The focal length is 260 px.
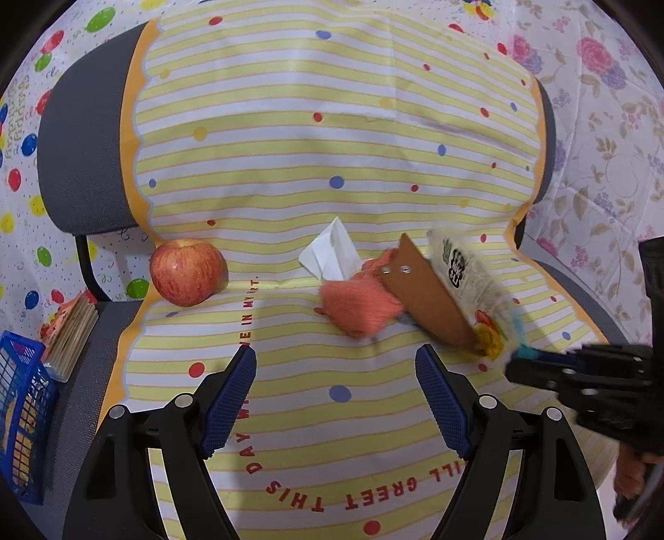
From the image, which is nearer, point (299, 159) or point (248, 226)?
point (299, 159)

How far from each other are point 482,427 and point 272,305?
21.0 cm

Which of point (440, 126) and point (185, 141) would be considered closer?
point (185, 141)

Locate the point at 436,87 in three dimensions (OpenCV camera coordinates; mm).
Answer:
(116, -222, 211)

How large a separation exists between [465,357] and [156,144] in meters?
0.347

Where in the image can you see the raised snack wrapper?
(469,273)

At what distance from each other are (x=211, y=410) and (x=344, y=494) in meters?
0.098

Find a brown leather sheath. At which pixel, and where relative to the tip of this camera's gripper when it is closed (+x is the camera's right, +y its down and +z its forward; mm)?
(427, 303), offset (81, -18, 81)

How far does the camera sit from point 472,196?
0.302m

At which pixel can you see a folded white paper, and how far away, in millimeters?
[329,251], 274 millimeters

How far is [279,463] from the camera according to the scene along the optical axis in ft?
0.406

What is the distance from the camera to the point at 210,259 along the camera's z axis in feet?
0.783

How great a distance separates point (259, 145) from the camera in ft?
0.659

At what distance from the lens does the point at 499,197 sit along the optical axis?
0.310 metres

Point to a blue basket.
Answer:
(20, 420)

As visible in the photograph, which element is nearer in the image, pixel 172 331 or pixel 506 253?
pixel 172 331

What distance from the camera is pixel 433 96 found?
215 mm

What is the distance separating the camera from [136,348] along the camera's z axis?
18.3 centimetres

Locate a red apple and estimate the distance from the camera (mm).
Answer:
[186, 272], 214 mm

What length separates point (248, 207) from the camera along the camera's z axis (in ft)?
0.780

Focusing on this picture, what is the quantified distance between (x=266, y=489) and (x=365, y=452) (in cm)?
6.4

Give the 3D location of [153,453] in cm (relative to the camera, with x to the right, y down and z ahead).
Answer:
(-12.6, 11.9, 11.5)
